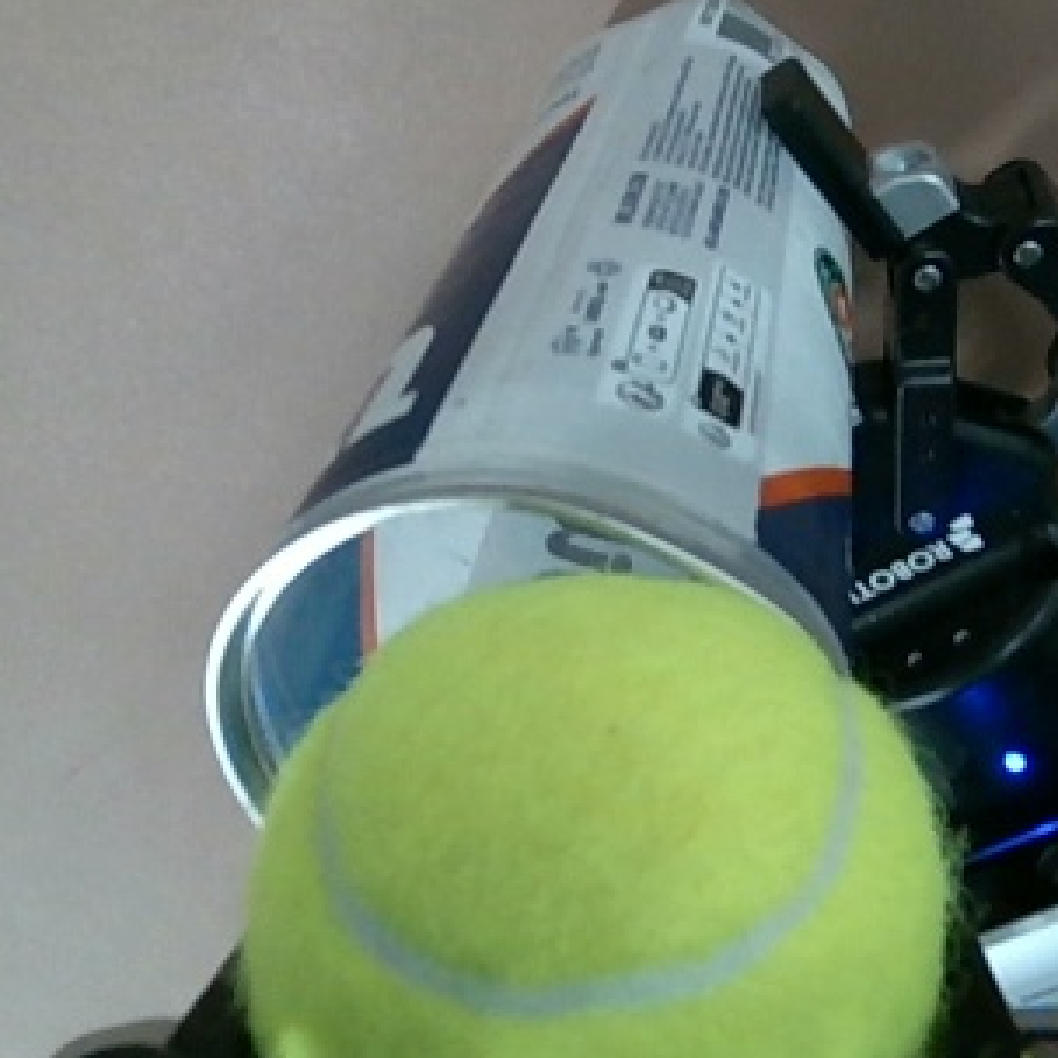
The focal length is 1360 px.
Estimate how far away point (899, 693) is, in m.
0.25
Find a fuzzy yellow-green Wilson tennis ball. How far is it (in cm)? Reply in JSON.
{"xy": [595, 958], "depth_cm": 10.9}
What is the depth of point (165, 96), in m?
0.35
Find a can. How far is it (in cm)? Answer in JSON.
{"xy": [616, 389], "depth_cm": 16.2}
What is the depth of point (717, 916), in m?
0.11
